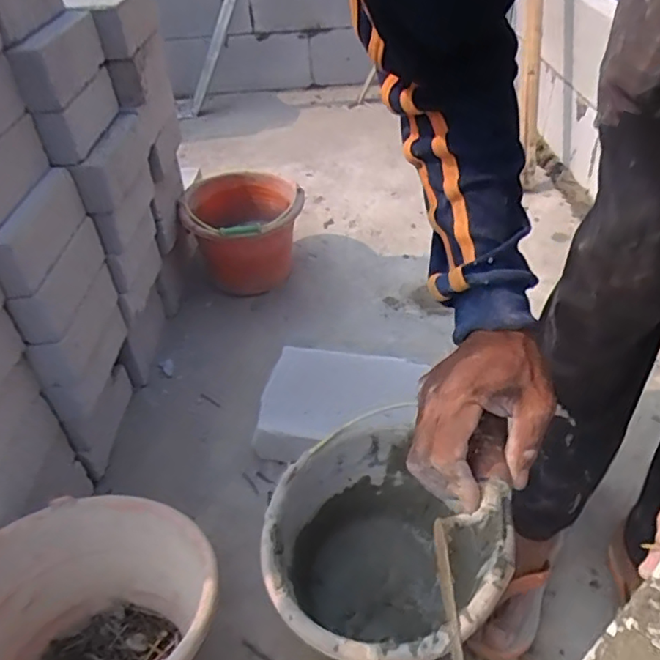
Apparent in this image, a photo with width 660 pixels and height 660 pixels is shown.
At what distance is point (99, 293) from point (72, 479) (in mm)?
289

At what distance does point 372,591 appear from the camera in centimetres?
75.4

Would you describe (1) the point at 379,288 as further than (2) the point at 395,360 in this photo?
Yes

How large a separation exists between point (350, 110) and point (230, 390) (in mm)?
1527

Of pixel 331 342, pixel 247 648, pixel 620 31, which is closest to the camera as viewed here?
pixel 620 31

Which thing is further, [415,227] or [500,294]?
[415,227]

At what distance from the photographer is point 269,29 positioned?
2.259 meters

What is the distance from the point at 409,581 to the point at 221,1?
84.93 inches

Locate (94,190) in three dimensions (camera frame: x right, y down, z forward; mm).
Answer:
(-343, -203, 839)

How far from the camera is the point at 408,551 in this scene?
0.788 meters

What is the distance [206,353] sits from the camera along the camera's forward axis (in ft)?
3.808

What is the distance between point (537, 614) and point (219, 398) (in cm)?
63.4

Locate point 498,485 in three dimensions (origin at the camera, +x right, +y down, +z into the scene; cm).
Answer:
(11.9, 10.9, 39.8)

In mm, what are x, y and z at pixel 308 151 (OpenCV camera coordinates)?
(-75, -617, 1971)

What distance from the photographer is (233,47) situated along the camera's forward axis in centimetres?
223.5

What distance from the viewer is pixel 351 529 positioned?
2.621ft

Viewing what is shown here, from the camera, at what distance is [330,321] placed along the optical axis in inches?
49.37

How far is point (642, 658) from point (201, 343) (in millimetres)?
992

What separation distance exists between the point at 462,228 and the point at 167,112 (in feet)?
2.853

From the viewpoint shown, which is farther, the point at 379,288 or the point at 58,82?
the point at 379,288

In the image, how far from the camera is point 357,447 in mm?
748

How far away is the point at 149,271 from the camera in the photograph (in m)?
1.071

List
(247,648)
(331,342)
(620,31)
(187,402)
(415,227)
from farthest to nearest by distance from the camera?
1. (415,227)
2. (331,342)
3. (187,402)
4. (247,648)
5. (620,31)
